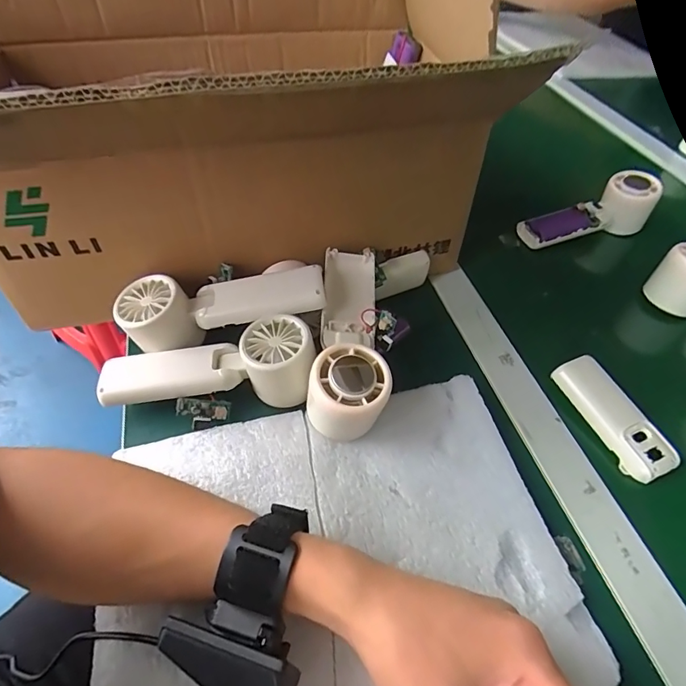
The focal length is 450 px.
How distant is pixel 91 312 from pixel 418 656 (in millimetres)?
352

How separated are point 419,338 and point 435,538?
0.21 metres

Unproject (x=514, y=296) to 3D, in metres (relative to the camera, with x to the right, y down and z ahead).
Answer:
(0.228, -0.061, 0.595)

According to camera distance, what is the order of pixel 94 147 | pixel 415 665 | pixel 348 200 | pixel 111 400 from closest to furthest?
pixel 415 665 < pixel 94 147 < pixel 111 400 < pixel 348 200

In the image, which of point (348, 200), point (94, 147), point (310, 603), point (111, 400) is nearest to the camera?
point (310, 603)

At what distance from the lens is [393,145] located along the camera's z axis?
1.130 feet

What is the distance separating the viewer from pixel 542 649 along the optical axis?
0.20 m

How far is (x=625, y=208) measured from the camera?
0.52 meters

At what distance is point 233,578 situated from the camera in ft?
0.72

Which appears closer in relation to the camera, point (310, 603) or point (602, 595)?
point (310, 603)

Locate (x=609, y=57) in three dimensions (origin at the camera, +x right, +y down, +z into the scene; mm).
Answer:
(524, -561, 881)

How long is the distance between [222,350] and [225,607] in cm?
18.3

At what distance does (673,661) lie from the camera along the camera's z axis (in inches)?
10.43

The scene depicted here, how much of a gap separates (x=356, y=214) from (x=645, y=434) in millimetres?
292

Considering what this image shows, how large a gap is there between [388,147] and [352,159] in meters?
0.03

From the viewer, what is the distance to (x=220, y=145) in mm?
292

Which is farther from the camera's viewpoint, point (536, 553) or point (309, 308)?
point (309, 308)

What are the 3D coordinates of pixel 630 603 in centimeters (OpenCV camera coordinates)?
(18.2, 16.6, 28.5)

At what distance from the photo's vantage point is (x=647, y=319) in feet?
1.57

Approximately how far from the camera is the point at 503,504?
30.8 cm

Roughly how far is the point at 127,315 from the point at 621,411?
1.308 ft

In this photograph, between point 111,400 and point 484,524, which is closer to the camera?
point 484,524

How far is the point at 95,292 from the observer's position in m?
0.37
